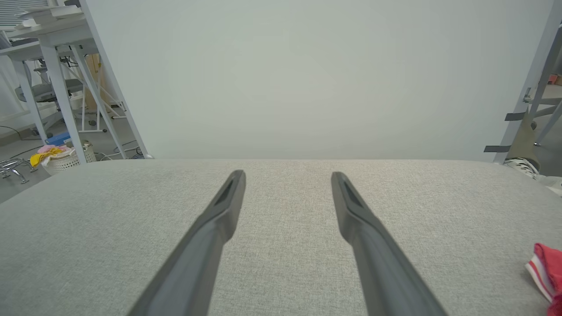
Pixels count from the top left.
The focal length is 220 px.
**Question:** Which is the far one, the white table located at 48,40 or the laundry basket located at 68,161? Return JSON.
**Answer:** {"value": "laundry basket"}

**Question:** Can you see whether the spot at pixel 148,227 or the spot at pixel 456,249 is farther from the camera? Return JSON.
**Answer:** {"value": "spot at pixel 148,227"}

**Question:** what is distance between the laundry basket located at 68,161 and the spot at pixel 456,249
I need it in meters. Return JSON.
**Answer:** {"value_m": 1.786}

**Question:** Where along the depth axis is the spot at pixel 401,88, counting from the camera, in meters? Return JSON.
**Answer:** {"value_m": 0.549}

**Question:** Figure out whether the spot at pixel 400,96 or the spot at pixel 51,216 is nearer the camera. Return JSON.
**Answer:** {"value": "spot at pixel 51,216"}

